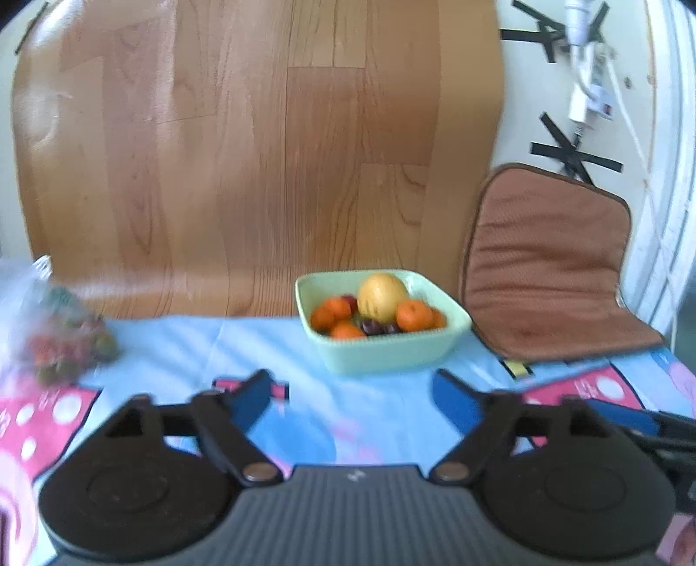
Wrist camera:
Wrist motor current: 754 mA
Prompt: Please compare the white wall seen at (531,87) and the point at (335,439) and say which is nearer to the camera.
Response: It looks like the point at (335,439) is nearer.

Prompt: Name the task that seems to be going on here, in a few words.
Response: Possibly picking or sorting fruit

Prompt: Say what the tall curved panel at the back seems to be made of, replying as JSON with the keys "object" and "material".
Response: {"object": "tall curved panel", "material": "wood or wood-look sheet"}

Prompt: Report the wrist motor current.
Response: 754 mA

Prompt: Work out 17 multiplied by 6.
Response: 102

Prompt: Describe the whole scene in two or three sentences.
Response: A pale green container of mixed fruit sits on a colourful, mostly blue patterned cloth, with a wood-grain panel behind it. A brown padded item leans at the right, and a clear plastic bag with something inside lies at the left. Dark gripper parts fill the bottom of the view, and black tape marks the white surface at the upper right.

